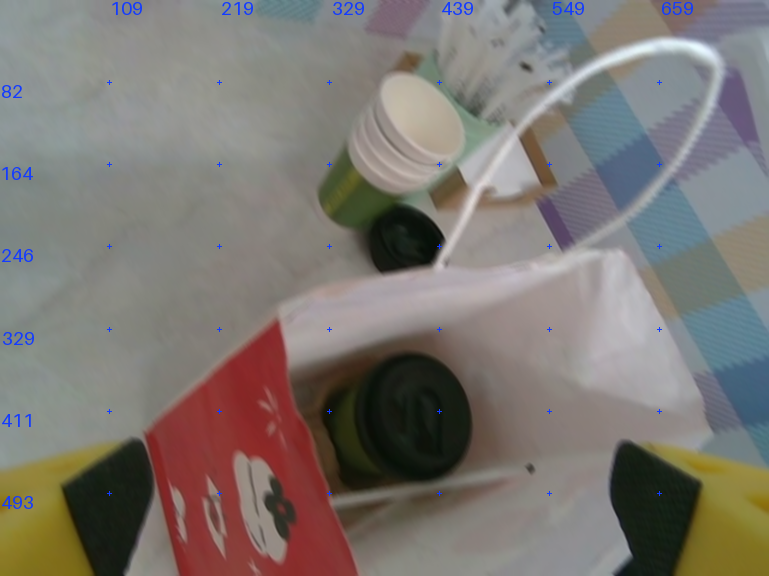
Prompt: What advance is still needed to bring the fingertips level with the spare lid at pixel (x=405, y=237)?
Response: 431 millimeters.

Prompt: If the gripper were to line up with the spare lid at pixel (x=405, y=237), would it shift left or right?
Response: Right.

